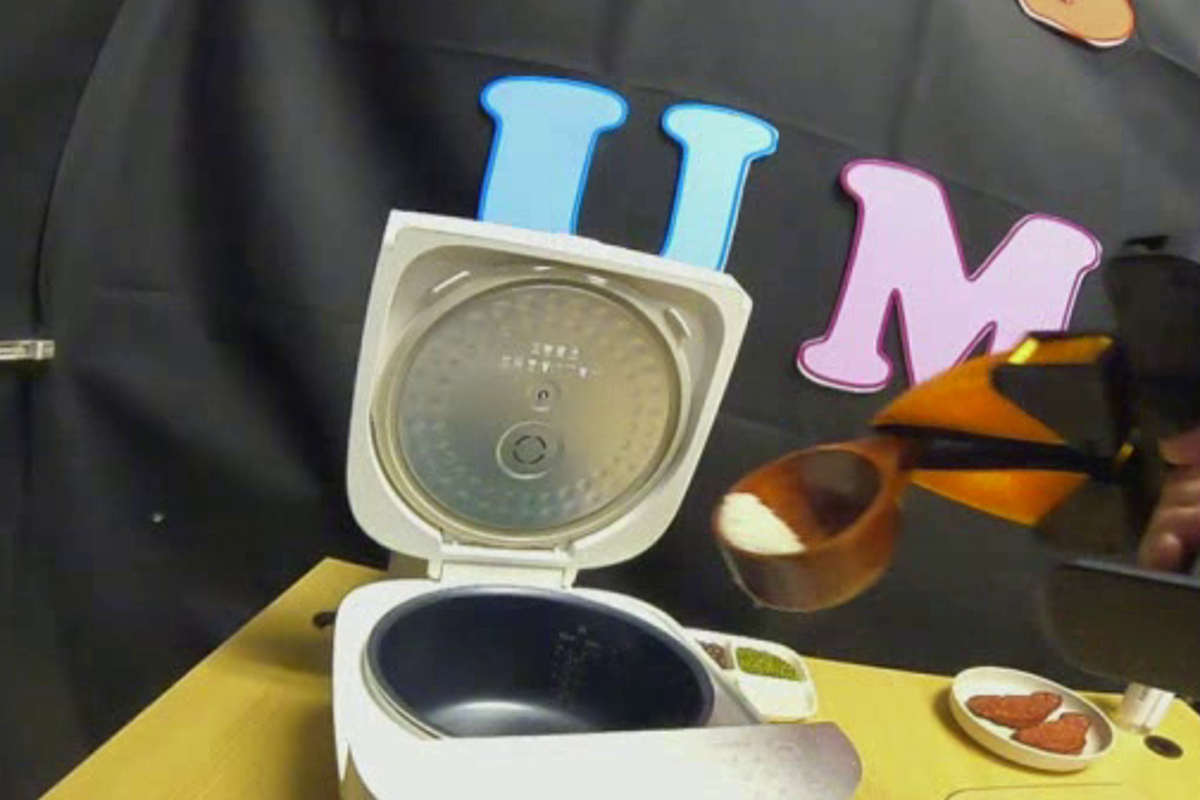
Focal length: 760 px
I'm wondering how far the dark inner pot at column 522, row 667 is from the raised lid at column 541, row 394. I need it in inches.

Around 8.8 inches

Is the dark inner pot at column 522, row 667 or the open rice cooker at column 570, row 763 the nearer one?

The open rice cooker

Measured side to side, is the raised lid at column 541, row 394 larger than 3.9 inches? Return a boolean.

True

